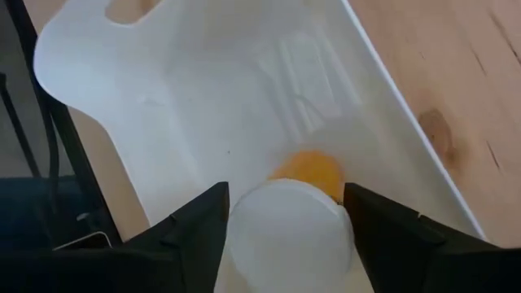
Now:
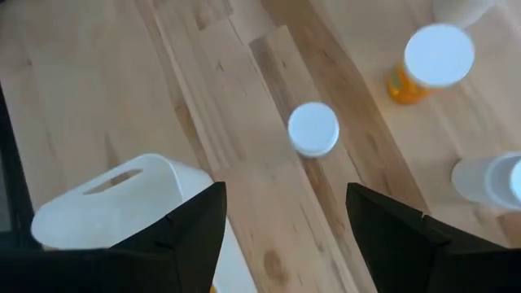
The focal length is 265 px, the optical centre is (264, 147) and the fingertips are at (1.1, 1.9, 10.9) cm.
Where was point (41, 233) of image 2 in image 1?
[50, 83]
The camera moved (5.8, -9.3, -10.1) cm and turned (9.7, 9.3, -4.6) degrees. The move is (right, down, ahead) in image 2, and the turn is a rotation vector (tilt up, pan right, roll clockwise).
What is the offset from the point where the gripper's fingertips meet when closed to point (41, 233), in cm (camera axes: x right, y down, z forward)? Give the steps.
Same point in image 1: (50, 83)
Lens distortion: small
With the camera's turn undone = (50, 83) rotated by (-9.7, -9.3, 4.6) degrees = (-18, 102)
Parallax in y = 102 - 233 = -131 px
Pixels from centre = 102 - 147 = -45 px
Depth = (focal length · move down - pixels from centre · move ahead) / parallax = (265 · (-9.3) - (-45) · (-10.1)) / (-131) = (-2464.5 - 454.5) / (-131) = -2919 / (-131) = 22.3 cm
Right of the camera ≈ -19.1 cm
Down from the camera ≈ 7.3 cm
Offset = (right, down, depth) - fingertips = (-19.1, 7.3, 22.3) - (1.1, 1.9, 10.9) = (-20.2, 5.4, 11.4) cm
If I closed now, would that point be between the fingertips? no
